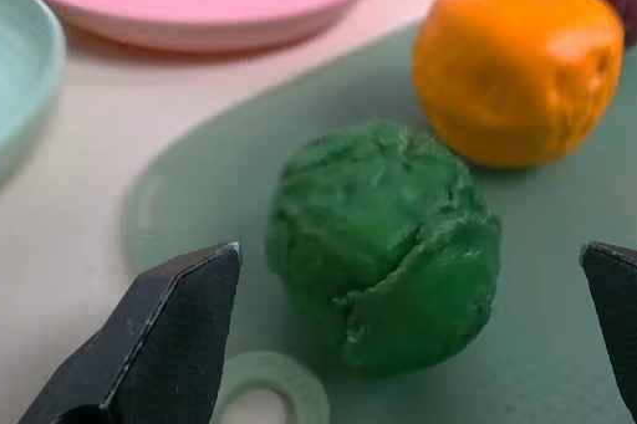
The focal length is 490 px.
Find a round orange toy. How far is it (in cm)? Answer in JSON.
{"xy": [518, 54], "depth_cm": 14.9}
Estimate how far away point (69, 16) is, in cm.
21.1
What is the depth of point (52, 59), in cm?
19.4
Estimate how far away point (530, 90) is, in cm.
15.2
